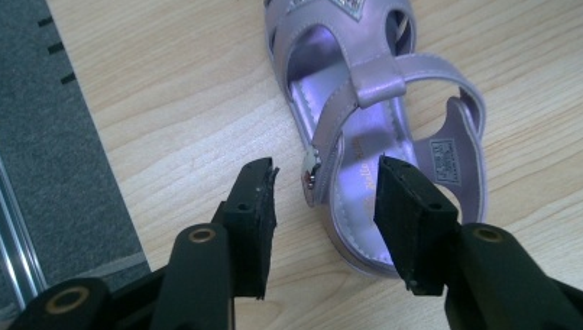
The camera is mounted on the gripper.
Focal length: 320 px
Work out how far point [116, 38] is from the camera's viewpoint.
186 mm

What's the depth of point [287, 201] in this frame?
173 mm

How far is point [495, 144] from me, looking through this camera?
166 mm

From this vantage point, how far off is point [126, 203]?
180 mm

Do you think point [386, 206] or point [145, 188] is closer to the camera?
point [386, 206]

Estimate depth: point [155, 206].
179 mm

